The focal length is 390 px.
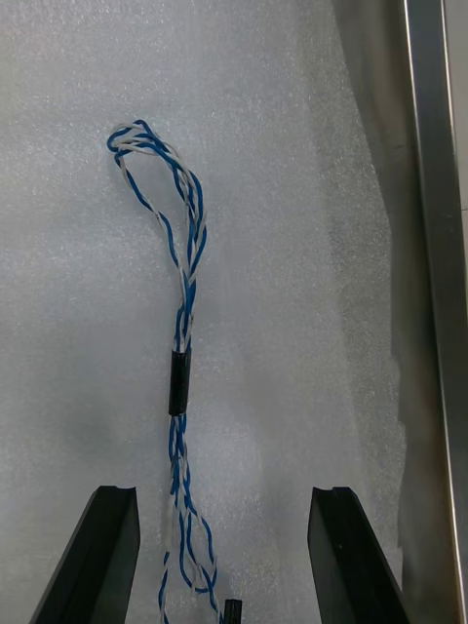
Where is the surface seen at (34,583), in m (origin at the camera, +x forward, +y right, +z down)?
(0.118, -0.059, 0.085)

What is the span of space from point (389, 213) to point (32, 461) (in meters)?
0.135

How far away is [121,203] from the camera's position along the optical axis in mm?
108

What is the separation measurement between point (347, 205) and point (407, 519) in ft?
0.365

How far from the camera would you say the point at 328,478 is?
13.6 centimetres

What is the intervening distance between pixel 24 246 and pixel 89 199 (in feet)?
0.071

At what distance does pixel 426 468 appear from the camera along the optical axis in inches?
4.94

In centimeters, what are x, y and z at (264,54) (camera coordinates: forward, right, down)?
(11.0, 1.1, -7.4)

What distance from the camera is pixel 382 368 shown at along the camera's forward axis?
0.133m

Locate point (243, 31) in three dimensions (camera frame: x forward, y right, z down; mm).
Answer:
(108, 5, -79)

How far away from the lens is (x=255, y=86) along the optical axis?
4.36 inches

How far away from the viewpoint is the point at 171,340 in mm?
117

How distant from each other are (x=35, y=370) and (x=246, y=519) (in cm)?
8.5

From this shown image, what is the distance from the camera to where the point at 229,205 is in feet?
0.375

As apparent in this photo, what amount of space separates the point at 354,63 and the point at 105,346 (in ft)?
0.370

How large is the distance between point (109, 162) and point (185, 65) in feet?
0.112

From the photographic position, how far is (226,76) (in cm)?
10.9

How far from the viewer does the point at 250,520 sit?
0.131 m
